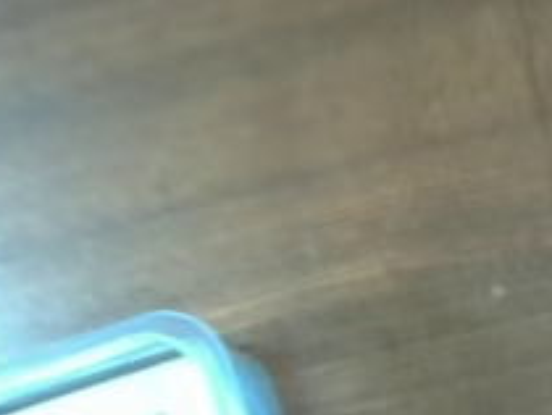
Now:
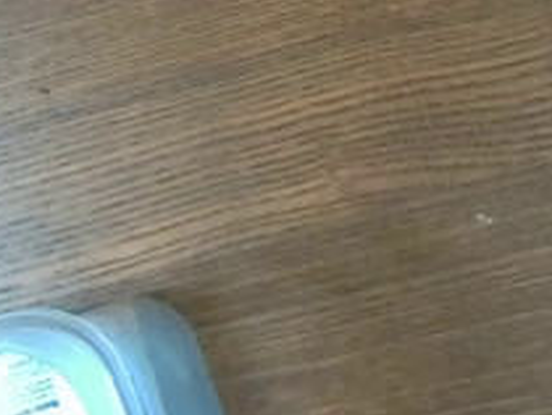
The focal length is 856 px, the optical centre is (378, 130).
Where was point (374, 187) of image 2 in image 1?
[412, 265]
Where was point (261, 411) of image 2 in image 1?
out of view
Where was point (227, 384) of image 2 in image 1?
out of view
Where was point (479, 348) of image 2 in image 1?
[496, 395]
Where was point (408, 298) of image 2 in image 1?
[439, 354]
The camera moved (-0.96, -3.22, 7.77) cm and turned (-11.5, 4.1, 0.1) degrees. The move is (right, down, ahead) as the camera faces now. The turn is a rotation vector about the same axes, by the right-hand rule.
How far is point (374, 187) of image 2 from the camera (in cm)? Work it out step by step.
Same point in image 1: (412, 265)
Lens distortion: small
With the camera's turn undone = (412, 265) rotated by (11.5, -4.1, -0.1) degrees = (351, 92)
Parallax in y = 92 - 187 = -95 px
Pixels from centre = 92 - 130 = -38 px
Depth = (focal length * move down - pixels from centre * move ahead) / parallax = (856 * (-3.22) - (-38) * 7.77) / (-95) = (-2756.32 - (-295.26)) / (-95) = -2461.06 / (-95) = 25.9 cm
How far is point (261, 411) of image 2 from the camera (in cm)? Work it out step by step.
Same point in image 1: out of view, so can't triangulate
Depth: about 25.9 cm
